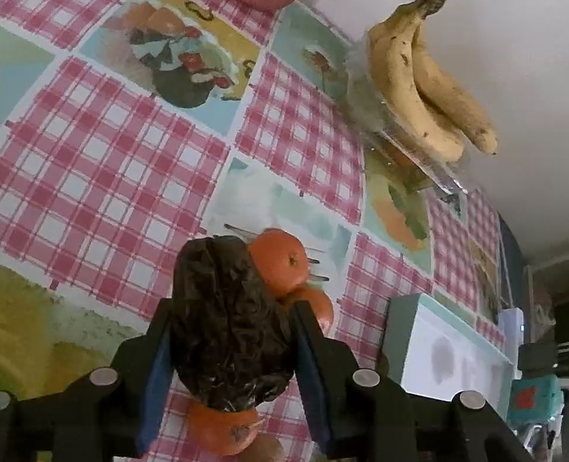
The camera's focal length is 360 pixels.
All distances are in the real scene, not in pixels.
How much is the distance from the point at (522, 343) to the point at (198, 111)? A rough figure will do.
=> Approximately 58 centimeters
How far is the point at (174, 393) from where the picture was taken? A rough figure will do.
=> Approximately 17 centimeters
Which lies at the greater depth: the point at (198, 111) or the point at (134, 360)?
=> The point at (198, 111)
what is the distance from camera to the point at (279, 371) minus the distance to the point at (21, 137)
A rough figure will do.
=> Approximately -5 centimeters
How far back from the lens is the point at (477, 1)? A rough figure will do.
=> Approximately 32 centimeters
